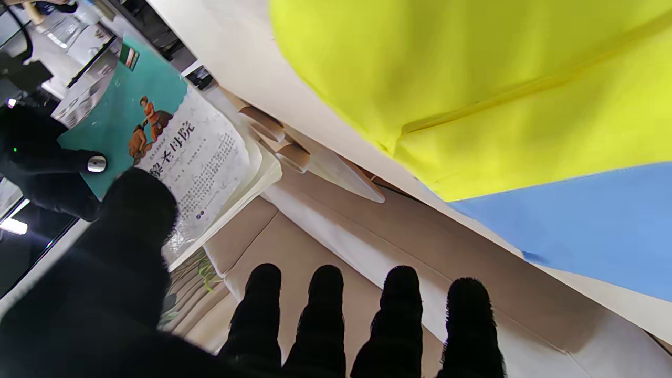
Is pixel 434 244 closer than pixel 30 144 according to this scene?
No

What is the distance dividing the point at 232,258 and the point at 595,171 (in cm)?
67.1

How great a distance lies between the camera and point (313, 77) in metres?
0.194

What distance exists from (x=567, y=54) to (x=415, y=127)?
88mm

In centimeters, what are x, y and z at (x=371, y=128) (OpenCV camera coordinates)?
(3.7, -5.0, 21.5)

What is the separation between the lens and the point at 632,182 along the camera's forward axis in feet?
0.438

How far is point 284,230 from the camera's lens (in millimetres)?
704

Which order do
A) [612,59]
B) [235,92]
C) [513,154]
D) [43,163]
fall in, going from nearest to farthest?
[612,59], [513,154], [43,163], [235,92]

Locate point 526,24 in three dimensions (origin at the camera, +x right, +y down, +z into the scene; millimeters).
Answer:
(83, -68, 114)

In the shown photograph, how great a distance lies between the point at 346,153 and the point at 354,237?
0.173 meters

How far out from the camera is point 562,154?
14.6 centimetres

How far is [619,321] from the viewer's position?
380 mm

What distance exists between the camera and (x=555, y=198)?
0.173 m

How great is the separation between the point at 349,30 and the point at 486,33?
2.60 inches

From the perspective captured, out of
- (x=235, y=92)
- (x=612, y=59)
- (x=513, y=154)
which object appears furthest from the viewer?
(x=235, y=92)

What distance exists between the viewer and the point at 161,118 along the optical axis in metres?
0.283

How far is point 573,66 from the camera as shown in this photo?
0.374 feet

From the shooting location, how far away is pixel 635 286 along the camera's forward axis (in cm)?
17.5

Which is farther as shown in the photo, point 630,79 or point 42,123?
point 42,123

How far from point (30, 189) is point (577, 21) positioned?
43.2cm

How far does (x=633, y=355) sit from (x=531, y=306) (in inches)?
4.79

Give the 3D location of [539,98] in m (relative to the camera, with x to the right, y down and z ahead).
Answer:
(0.102, -0.045, 0.133)

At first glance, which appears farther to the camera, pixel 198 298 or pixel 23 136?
pixel 198 298
